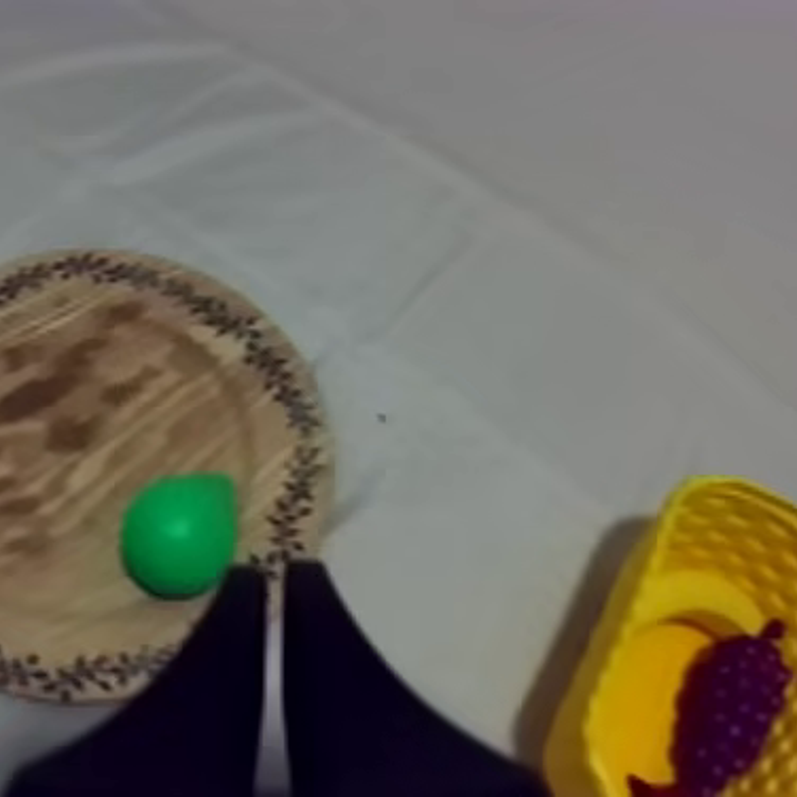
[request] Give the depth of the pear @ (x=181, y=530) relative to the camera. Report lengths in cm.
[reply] ~41.1cm
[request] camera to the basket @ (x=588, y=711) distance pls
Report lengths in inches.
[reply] ~14.0in
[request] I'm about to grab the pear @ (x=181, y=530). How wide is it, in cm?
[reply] ~6.2cm
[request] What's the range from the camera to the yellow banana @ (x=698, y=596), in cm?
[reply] ~45.5cm
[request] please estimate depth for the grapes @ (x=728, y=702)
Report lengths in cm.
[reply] ~42.2cm
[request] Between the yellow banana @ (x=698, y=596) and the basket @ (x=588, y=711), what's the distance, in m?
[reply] ~0.148m
